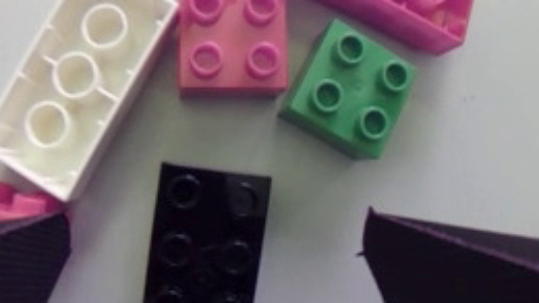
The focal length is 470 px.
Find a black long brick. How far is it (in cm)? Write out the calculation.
Position in the image: (202, 272)
Edges: (147, 266), (256, 281)
Span in the image = √((256 - 147)² + (281 - 266)²) = 110 px
True span ≈ 3.0 cm
Distance = focal length × true span / span in the image = 470 × 3.0 / 110 = 12.8 cm
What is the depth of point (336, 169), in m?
0.149
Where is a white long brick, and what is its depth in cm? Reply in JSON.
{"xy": [79, 77], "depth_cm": 13.0}
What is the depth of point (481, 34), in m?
0.159
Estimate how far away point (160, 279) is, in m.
0.123
